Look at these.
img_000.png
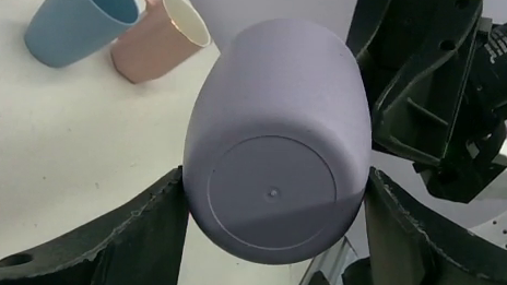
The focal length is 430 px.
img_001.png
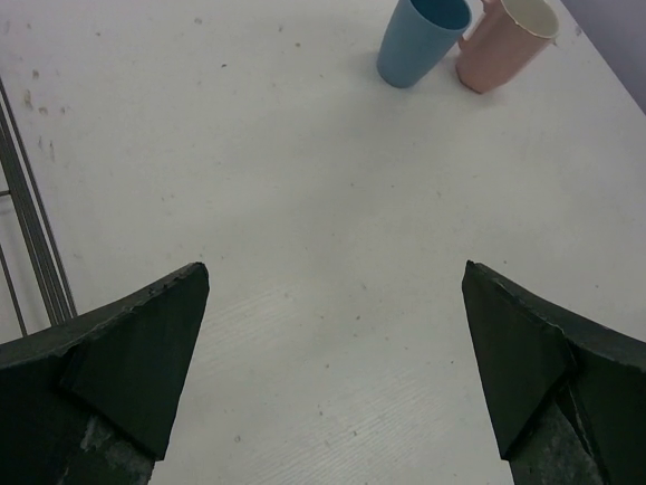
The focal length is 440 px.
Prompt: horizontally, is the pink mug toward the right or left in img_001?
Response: right

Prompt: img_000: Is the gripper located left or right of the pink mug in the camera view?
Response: right

